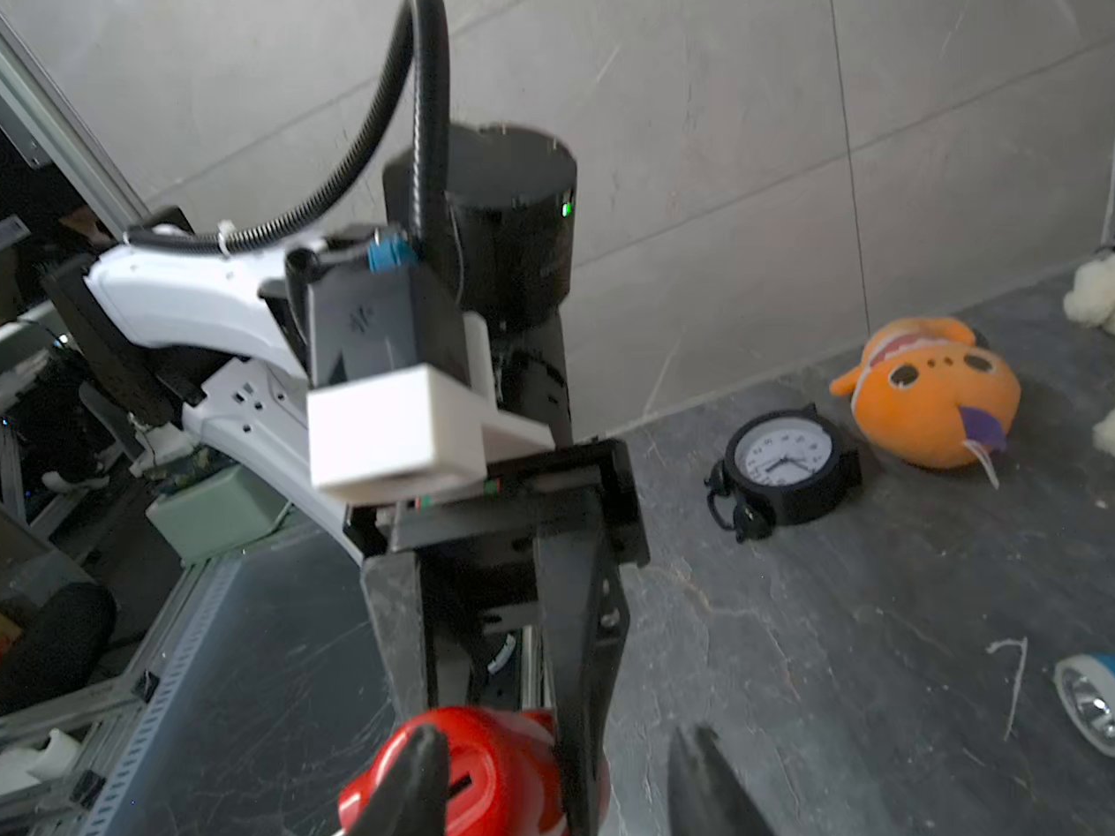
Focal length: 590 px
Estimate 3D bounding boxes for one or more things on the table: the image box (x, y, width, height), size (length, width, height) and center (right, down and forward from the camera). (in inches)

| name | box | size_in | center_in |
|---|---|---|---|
| orange plush toy | [831, 318, 190, 167] | [7.8, 4.5, 3.6] | [13.6, -1.3, 20.1] |
| black alarm clock | [704, 404, 157, 137] | [5.1, 3.7, 1.5] | [8.0, 2.0, 21.5] |

